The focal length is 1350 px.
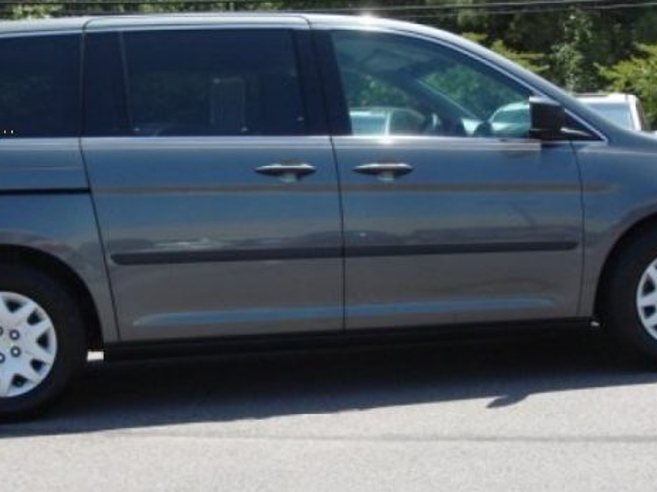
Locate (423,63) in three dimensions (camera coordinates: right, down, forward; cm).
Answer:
(48, -92, 685)

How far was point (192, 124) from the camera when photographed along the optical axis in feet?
21.6

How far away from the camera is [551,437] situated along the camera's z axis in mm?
5882

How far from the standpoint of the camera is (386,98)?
6800 millimetres

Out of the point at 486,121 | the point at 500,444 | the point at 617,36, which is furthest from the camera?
the point at 617,36

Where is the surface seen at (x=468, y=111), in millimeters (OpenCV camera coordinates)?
(714, -686, 6904)

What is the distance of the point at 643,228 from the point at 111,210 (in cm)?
273

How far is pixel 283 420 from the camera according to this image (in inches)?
253

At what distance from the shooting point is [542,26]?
5007 centimetres

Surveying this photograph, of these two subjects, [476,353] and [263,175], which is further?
[476,353]

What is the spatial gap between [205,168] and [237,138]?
0.77ft

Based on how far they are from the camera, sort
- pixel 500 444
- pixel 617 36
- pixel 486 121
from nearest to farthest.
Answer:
pixel 500 444, pixel 486 121, pixel 617 36

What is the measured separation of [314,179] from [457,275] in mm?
875

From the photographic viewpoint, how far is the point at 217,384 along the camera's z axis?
7.32m

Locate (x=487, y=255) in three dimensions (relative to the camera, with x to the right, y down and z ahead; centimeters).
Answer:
(79, 5, 677)

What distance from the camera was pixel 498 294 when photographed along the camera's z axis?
6.82m

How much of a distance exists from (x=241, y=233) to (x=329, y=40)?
43.3 inches

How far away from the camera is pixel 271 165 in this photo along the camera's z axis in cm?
655

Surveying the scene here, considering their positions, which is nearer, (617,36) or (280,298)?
(280,298)

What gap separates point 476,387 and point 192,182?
1806mm

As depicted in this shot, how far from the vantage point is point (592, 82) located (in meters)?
47.3

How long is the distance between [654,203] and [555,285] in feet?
2.15
